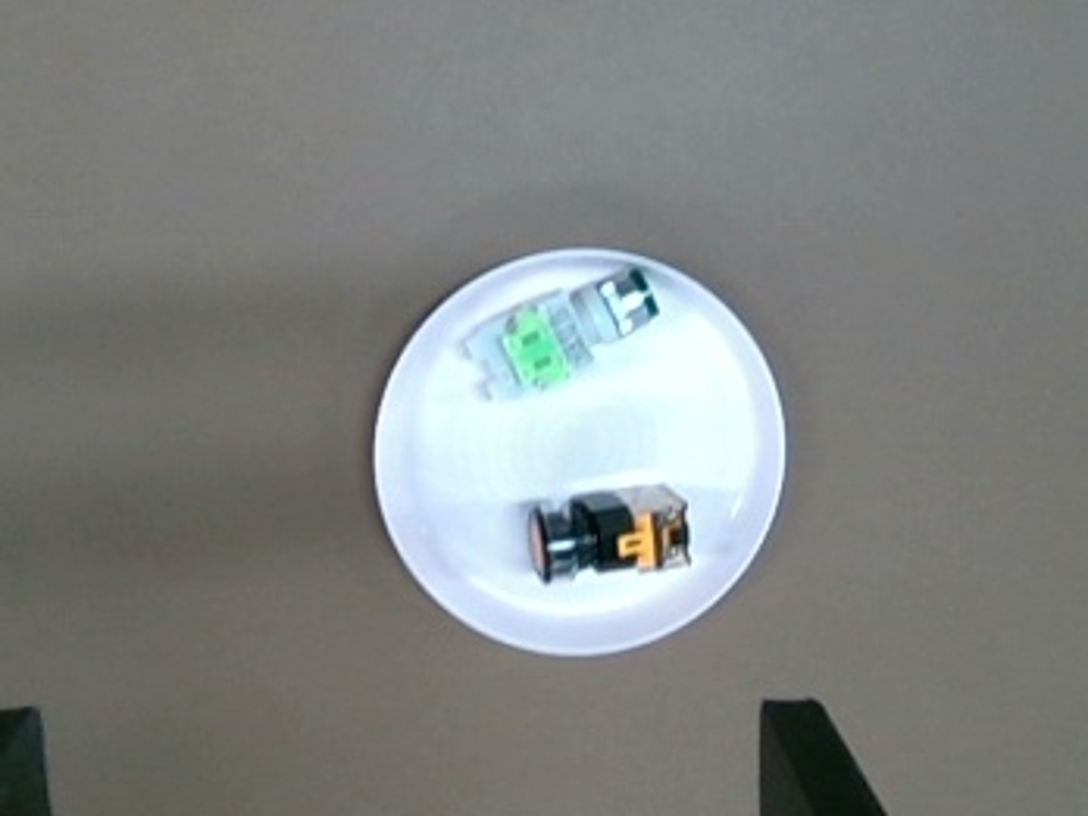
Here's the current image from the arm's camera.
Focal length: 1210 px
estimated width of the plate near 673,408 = 18 centimeters
